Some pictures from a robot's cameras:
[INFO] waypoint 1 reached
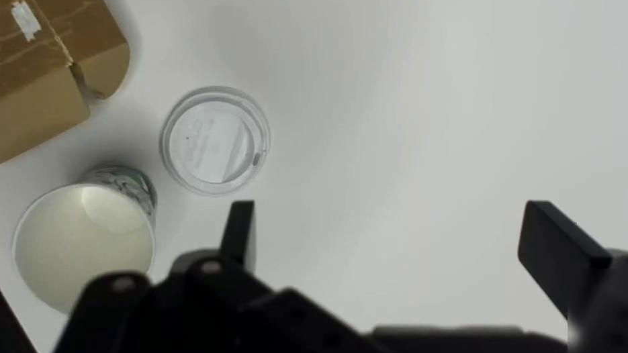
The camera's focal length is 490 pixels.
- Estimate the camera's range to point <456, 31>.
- ~420 mm
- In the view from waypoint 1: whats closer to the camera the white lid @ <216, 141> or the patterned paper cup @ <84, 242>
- the patterned paper cup
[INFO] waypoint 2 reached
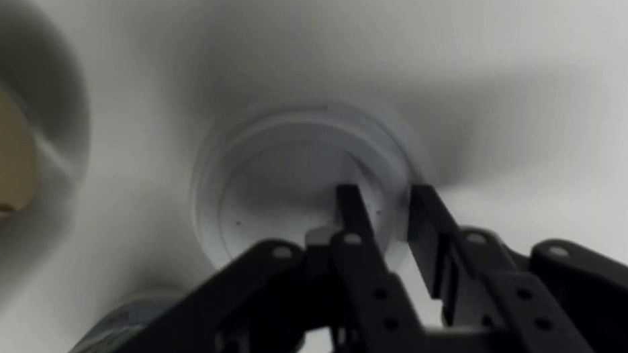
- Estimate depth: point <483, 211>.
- ~181 mm
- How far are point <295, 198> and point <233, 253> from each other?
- ~32 mm
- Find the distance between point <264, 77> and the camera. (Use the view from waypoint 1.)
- ~401 mm
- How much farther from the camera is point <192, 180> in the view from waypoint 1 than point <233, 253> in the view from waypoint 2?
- 239 mm
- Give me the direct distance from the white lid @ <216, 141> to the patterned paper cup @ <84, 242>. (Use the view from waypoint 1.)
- ~138 mm
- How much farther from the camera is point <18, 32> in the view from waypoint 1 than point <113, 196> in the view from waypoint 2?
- 124 mm
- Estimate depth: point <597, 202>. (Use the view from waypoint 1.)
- ~500 mm
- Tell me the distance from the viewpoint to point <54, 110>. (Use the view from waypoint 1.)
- ~333 mm
